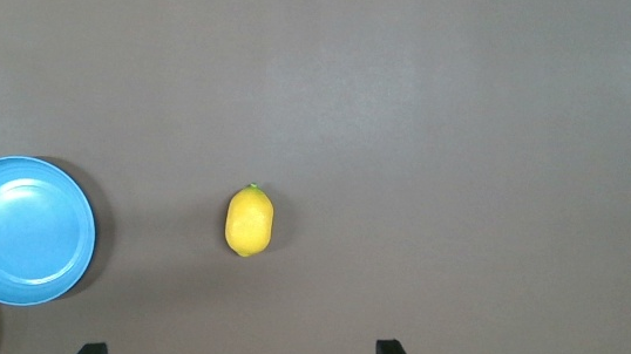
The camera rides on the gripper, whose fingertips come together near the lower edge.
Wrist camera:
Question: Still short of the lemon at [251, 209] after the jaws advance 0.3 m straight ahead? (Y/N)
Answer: Y.

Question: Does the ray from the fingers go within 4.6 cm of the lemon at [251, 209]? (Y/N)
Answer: Y.

